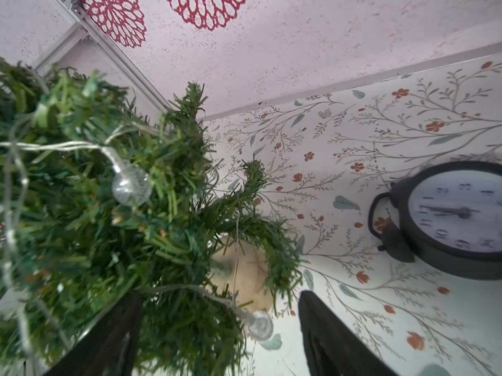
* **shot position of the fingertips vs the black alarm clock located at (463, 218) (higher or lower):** lower
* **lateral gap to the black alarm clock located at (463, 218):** right: 20.3 centimeters
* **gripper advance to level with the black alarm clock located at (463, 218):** 8.5 centimeters
